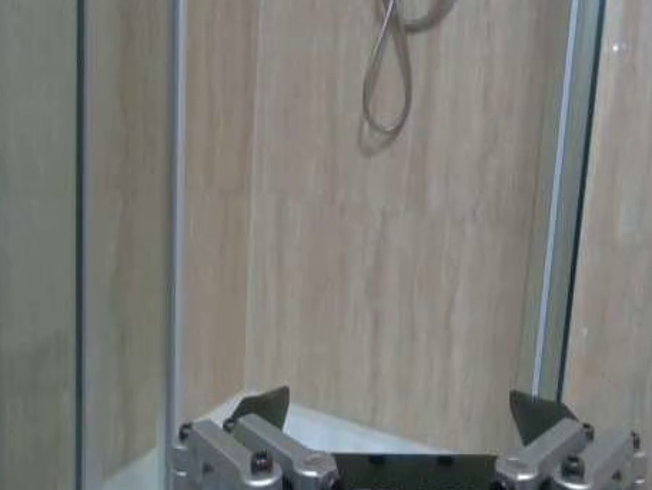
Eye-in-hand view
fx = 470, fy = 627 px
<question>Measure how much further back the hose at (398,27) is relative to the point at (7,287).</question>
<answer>About 36.4 cm further away.</answer>
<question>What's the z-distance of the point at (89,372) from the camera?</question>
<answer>Its depth is about 58.6 cm.</answer>
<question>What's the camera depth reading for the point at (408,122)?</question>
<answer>The depth is 113.2 cm.</answer>
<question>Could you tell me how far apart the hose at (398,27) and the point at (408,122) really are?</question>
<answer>Just about 17.6 cm.</answer>
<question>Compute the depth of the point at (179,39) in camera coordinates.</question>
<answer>52.4 cm or so.</answer>
